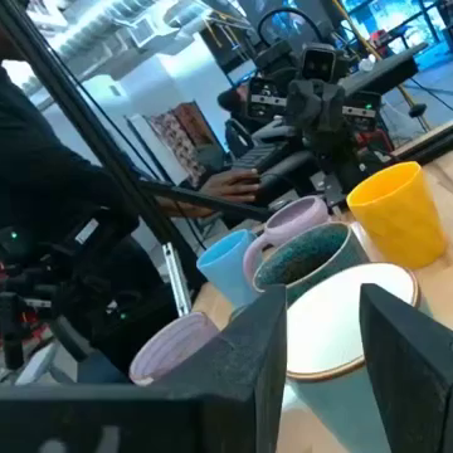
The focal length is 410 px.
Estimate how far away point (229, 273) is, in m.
0.567
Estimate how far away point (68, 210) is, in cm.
72.8
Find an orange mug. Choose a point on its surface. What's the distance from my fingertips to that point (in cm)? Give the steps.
Where the fingertips would meet: pixel (327, 297), depth ≈ 10.9 cm
Orange mug: pixel (390, 203), depth ≈ 42.4 cm
Forward = object depth − fingertip depth = 42.4 − 10.9 = 31.5 cm
Right of the fingertips ≈ 9.6 cm
Down from the fingertips ≈ -4.5 cm
Total distance = √(forward² + right² + down²) = √(31.5² + 9.6² + (-4.5)²) = 33.2 cm
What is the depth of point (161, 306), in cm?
85.2
